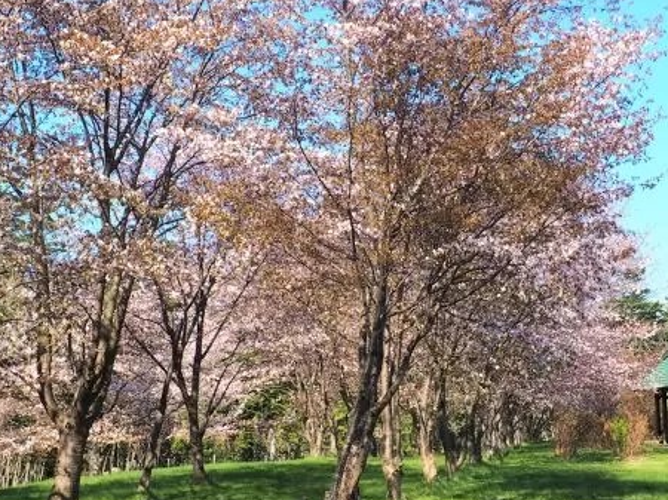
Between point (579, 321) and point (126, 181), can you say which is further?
point (579, 321)

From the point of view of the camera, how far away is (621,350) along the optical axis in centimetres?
4909

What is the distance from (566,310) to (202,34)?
37.0ft

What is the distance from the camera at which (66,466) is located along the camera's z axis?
1973cm

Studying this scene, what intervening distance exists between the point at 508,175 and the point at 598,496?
882 centimetres

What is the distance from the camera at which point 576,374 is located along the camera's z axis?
42.1m

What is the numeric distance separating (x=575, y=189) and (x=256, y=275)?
10.1m

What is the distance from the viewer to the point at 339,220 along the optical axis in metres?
16.5

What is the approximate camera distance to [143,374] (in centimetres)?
4209

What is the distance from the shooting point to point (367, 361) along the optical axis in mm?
15174

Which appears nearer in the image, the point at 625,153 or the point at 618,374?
the point at 625,153

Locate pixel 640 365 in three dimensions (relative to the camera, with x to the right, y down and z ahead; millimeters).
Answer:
(15464, 5805, 52119)

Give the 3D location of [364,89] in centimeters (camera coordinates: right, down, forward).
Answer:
(46, -243, 1536)

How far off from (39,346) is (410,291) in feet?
26.4

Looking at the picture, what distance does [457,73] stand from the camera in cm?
1553

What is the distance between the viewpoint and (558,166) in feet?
54.4

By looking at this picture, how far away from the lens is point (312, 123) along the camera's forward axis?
664 inches

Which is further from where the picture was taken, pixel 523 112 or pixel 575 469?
pixel 575 469

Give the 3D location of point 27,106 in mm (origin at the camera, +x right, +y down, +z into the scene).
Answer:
(-5909, -2775, 19478)

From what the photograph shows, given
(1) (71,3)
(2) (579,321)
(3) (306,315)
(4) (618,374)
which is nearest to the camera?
(1) (71,3)

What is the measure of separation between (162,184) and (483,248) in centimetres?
774

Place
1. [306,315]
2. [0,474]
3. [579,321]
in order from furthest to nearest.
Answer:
1. [0,474]
2. [579,321]
3. [306,315]

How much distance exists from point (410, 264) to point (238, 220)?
289 cm
